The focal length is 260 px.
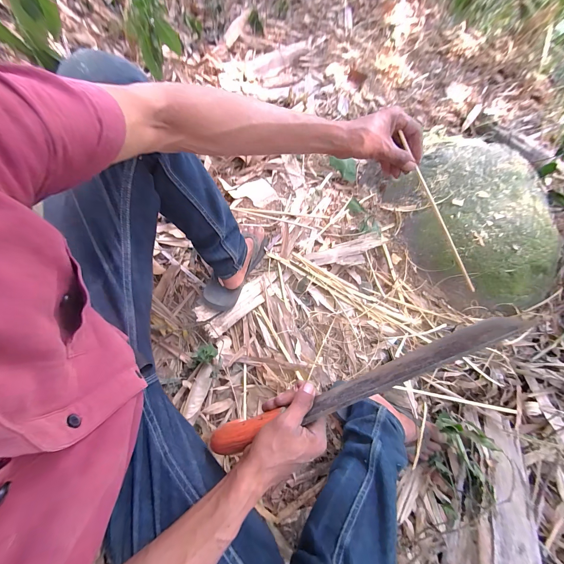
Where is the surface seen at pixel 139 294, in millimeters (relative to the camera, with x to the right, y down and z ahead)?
(-211, 19, 387)

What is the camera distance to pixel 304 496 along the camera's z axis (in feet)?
1.665

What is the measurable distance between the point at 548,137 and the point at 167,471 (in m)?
1.924

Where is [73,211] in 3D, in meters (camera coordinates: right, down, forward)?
(-0.249, -0.084, 0.313)

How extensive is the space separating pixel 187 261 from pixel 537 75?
217.8cm

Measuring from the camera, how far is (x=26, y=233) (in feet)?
0.551

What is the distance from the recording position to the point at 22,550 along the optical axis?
0.481ft

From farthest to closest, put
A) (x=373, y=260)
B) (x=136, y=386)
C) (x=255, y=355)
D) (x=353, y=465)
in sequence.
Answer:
(x=373, y=260), (x=255, y=355), (x=353, y=465), (x=136, y=386)

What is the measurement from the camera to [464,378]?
0.617 m

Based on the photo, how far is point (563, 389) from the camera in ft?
1.985

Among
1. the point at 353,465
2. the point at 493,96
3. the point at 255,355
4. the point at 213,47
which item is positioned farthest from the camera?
the point at 493,96

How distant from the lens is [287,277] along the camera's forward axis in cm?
68.6

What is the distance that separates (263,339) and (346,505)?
340mm

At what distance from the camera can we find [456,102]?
1338 millimetres

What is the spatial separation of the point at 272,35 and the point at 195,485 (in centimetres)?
171.1

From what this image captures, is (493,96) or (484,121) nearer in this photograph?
(484,121)

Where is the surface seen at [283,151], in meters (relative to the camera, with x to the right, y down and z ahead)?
(0.002, -0.177, 0.354)

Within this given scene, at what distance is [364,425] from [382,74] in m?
1.519

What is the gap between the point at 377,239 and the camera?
666mm

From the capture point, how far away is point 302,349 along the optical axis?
608 millimetres

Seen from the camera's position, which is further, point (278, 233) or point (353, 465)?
point (278, 233)

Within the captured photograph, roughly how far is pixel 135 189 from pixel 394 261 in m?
0.611

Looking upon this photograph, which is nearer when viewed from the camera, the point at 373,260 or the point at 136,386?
the point at 136,386
